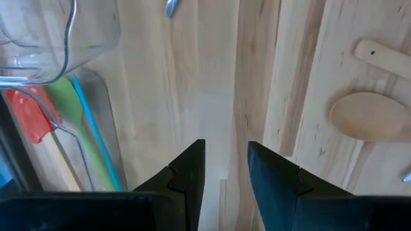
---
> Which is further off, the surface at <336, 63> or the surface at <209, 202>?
surface at <209, 202>
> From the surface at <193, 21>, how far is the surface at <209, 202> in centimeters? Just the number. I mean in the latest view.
27.4
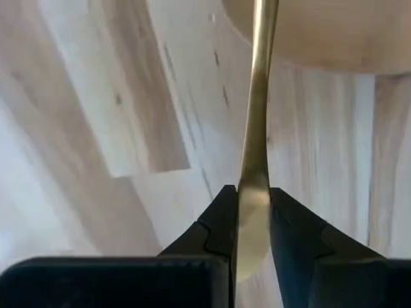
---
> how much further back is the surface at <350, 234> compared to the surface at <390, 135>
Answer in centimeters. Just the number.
2.8
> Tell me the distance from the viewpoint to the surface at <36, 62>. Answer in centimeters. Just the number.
13.0
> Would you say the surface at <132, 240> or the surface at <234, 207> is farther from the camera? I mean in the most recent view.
surface at <132, 240>
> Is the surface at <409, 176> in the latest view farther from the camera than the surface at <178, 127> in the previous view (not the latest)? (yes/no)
no
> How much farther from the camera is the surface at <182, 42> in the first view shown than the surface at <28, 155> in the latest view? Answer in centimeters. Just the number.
8.5
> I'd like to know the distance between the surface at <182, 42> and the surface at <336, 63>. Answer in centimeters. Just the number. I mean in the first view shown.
17.9
